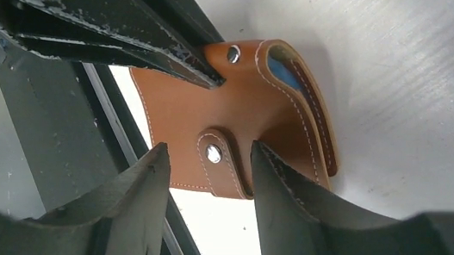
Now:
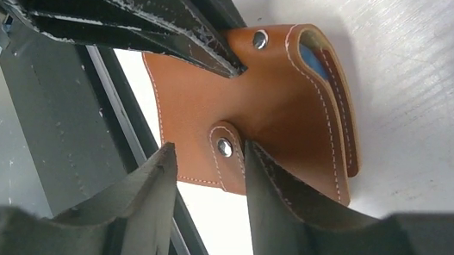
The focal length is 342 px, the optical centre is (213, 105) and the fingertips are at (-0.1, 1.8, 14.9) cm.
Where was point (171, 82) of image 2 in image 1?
[158, 93]
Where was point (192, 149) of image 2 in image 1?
[181, 156]
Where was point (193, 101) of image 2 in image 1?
[179, 110]
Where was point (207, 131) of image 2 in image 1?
[194, 139]
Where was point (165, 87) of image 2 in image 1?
[153, 98]
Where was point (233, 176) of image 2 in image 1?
[223, 180]
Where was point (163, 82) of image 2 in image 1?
[150, 93]
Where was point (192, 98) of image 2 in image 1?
[180, 106]
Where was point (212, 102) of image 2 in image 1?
[197, 111]
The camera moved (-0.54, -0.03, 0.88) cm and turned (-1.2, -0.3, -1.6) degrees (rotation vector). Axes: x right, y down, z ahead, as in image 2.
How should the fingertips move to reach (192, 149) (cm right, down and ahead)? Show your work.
Match in image 1: (181, 156)
Lens distortion: small
Without the rotation = (181, 156) rotated by (1.2, 0.3, 1.6) degrees = (182, 148)
Parallax in x = 182 − 192 = -10 px
Pixels from centre = 182 − 213 = -31 px
Depth = (focal length × move right − pixels from centre × move ahead) ÷ parallax = (342 × (-0.54) − (-31) × 0.88) ÷ (-10) = (-184.68 − (-27.28)) ÷ (-10) = -157.4 ÷ (-10) = 15.7 cm
Right of the camera = (x − centre x) × depth ÷ focal length = (192 − 213) × 15.7 ÷ 342 = -1.0 cm
Down from the camera = (y − centre y) × depth ÷ focal length = (149 − 105) × 15.7 ÷ 342 = 2.0 cm
Offset = (right, down, depth) − fingertips = (-1.0, 2.0, 15.7) − (-0.1, 1.8, 14.9) = (-0.9, 0.2, 0.8) cm
Between the fingers? yes
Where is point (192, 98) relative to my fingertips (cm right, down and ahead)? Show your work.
Match in image 1: (180, 106)
Lens distortion: small
Without the rotation = (180, 106) rotated by (1.2, 0.3, 1.6) degrees = (182, 98)
Parallax in x = 182 − 192 = -10 px
Pixels from centre = 182 − 213 = -31 px
Depth = (focal length × move right − pixels from centre × move ahead) ÷ parallax = (342 × (-0.54) − (-31) × 0.88) ÷ (-10) = (-184.68 − (-27.28)) ÷ (-10) = -157.4 ÷ (-10) = 15.7 cm
Right of the camera = (x − centre x) × depth ÷ focal length = (192 − 213) × 15.7 ÷ 342 = -1.0 cm
Down from the camera = (y − centre y) × depth ÷ focal length = (98 − 105) × 15.7 ÷ 342 = -0.3 cm
Offset = (right, down, depth) − fingertips = (-1.0, -0.3, 15.7) − (-0.1, 1.8, 14.9) = (-0.9, -2.1, 0.8) cm
Between the fingers? no
